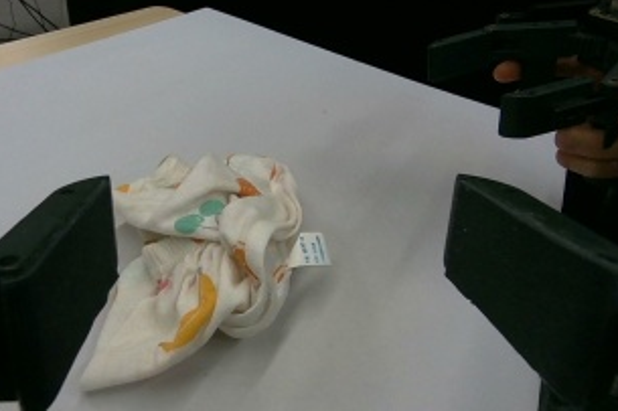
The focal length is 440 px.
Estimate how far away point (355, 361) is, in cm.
23.8
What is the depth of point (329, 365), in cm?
23.4
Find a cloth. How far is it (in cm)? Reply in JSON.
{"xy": [209, 260], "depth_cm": 22.6}
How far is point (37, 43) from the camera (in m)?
0.54
